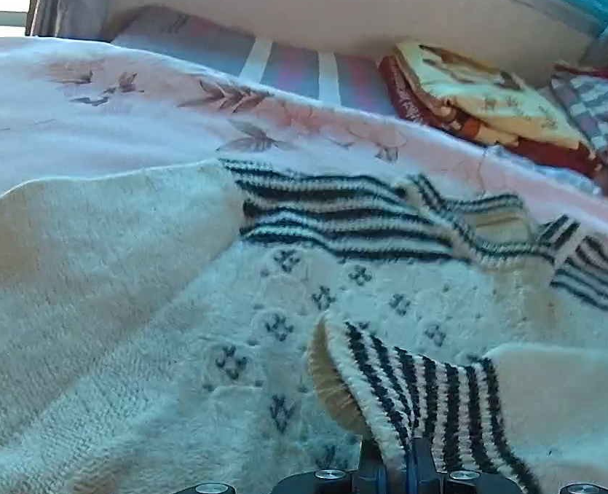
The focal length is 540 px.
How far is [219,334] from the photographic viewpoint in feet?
0.610

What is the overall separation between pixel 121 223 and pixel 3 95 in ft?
0.548

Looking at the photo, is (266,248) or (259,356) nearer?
(259,356)

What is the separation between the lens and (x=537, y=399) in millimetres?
185

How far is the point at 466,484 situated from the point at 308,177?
203mm

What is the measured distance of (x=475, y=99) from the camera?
1197 mm

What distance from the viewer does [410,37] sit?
65.19 inches

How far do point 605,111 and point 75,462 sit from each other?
1532mm

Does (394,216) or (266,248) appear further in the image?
(394,216)

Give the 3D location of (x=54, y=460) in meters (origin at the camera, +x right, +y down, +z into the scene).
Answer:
(-0.070, 0.054, 0.129)

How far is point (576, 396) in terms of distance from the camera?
0.192 meters

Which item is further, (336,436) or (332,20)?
(332,20)

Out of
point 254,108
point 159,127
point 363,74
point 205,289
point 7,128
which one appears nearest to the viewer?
point 205,289

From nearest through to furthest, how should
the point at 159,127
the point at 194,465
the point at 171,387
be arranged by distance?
1. the point at 194,465
2. the point at 171,387
3. the point at 159,127

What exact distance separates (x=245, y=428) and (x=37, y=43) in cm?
34.7

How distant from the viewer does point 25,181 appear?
0.753ft

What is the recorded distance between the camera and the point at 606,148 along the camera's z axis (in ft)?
4.050

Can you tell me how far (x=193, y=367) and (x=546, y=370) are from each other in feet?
0.434

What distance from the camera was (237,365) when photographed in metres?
0.177

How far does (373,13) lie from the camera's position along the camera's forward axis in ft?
5.309

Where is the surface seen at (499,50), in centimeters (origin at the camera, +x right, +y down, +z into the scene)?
(62.9, -68.1, 168.6)

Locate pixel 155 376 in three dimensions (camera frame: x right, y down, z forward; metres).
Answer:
(-0.047, 0.039, 0.165)

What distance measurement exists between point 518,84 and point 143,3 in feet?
3.831
